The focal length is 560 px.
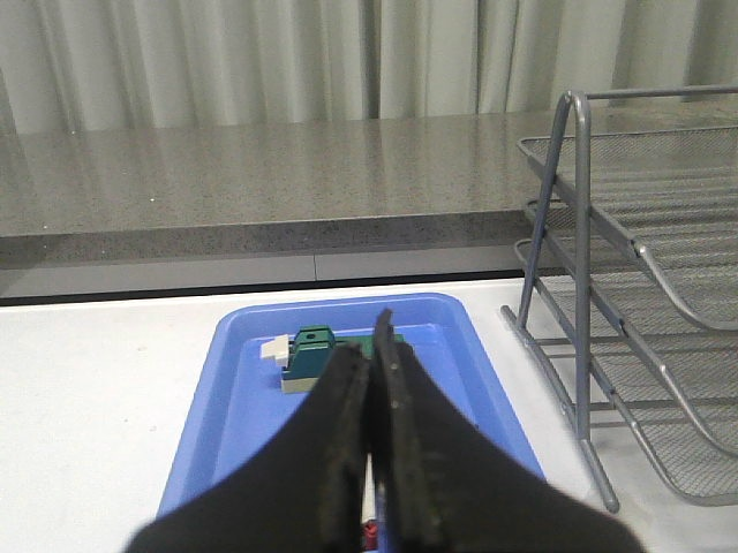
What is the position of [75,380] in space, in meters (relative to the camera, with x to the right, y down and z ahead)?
(-0.295, 0.130, 0.571)

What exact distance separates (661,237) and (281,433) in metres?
0.443

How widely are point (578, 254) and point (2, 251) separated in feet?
2.156

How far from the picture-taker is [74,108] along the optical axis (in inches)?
49.37

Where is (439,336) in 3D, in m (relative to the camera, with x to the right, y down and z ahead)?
(0.075, 0.093, 0.608)

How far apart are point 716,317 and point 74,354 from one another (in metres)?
0.597

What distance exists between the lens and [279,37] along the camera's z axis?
120.7 cm

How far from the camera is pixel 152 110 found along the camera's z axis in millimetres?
1253

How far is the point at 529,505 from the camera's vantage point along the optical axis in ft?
0.215

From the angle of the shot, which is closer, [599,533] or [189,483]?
[599,533]

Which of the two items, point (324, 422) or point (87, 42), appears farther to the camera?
point (87, 42)

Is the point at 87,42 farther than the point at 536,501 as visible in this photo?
Yes

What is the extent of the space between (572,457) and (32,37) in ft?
4.219

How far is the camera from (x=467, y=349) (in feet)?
1.779

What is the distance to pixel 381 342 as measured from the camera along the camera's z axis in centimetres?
11.5

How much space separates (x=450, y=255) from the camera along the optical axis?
0.718m

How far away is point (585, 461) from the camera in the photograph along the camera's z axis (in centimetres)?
44.5
